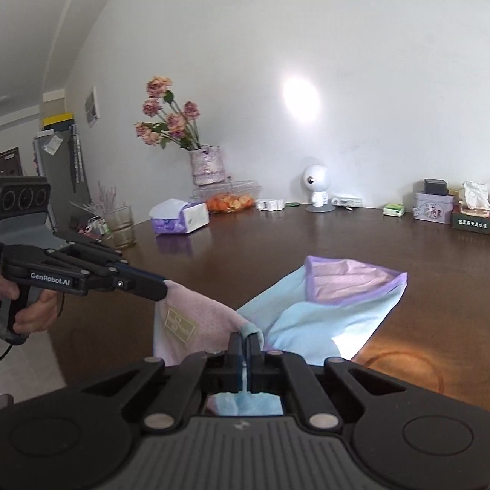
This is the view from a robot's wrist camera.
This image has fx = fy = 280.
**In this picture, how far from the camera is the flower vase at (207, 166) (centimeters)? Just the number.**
102.6

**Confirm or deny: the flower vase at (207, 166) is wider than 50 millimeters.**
Yes

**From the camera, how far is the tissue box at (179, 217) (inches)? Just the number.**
28.3

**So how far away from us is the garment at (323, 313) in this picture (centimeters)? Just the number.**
28.6

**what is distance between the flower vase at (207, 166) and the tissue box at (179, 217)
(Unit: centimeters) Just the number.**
40.6

